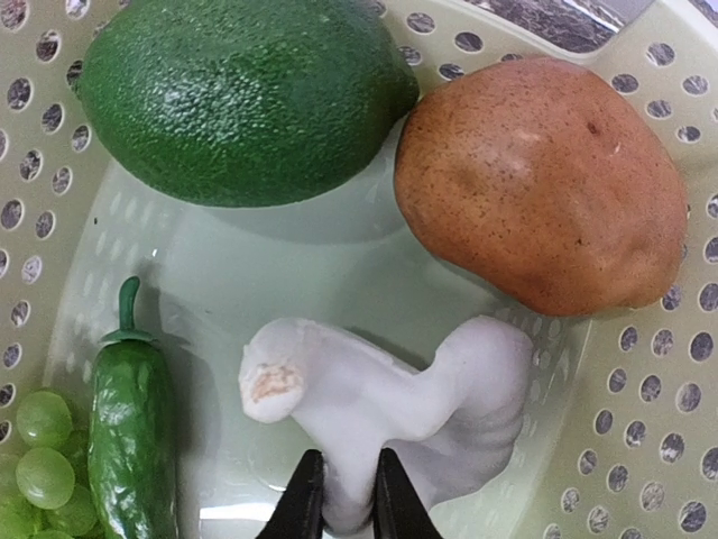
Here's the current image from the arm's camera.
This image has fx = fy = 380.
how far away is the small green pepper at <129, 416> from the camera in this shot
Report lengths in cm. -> approx. 8.6cm
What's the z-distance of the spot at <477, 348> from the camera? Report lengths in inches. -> approx. 3.8in
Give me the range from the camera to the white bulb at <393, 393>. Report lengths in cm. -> approx. 8.6cm
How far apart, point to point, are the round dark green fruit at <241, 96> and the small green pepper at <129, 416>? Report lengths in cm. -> approx. 8.3cm
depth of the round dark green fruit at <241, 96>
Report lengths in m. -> approx. 0.067m
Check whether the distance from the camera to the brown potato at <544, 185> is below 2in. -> no
